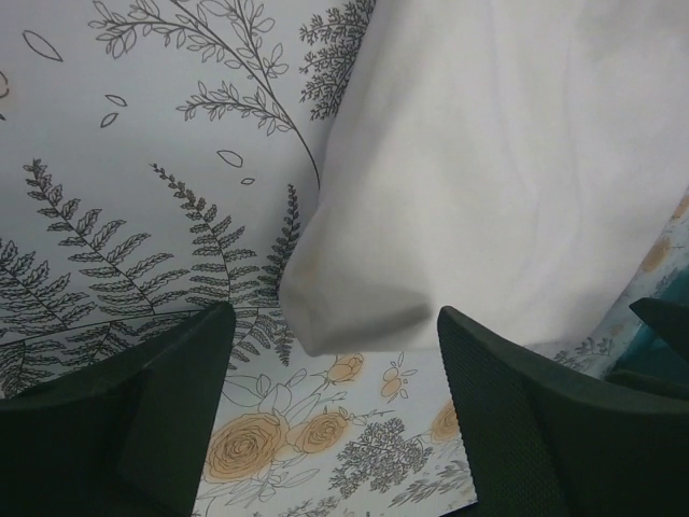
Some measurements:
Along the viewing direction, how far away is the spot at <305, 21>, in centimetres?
12.2 centimetres
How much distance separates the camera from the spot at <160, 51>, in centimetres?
10.8 centimetres
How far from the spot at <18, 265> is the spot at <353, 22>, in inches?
4.7 inches
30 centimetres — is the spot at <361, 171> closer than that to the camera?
Yes
